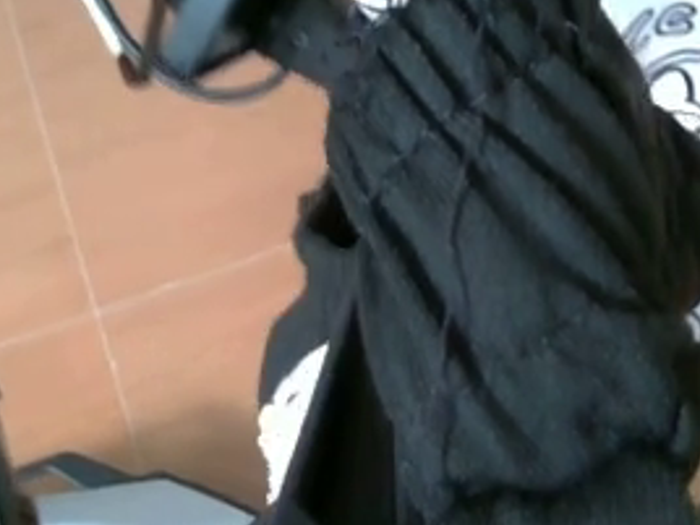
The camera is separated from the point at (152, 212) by 1499 millimeters.
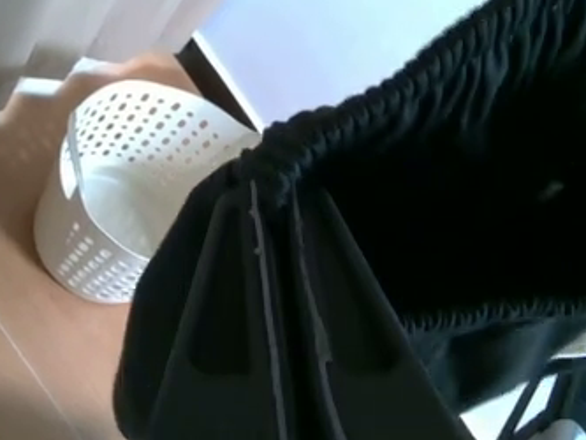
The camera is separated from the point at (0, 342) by 1013 millimeters.
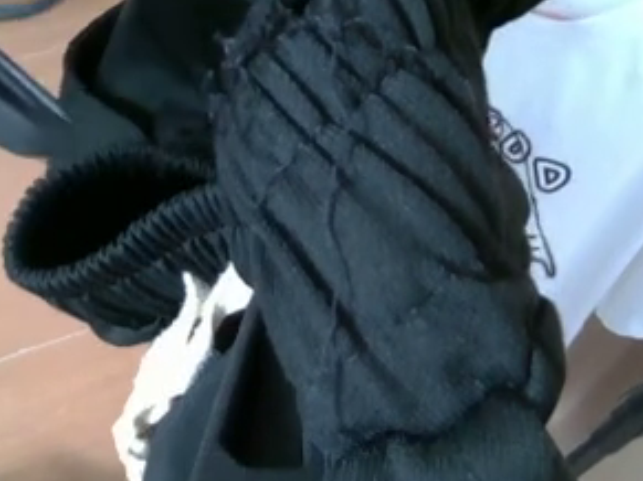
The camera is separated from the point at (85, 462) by 1236 millimeters.
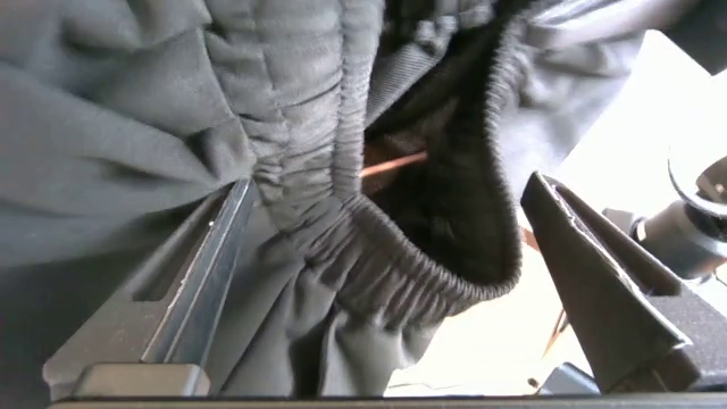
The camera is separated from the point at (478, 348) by 441 millimeters.
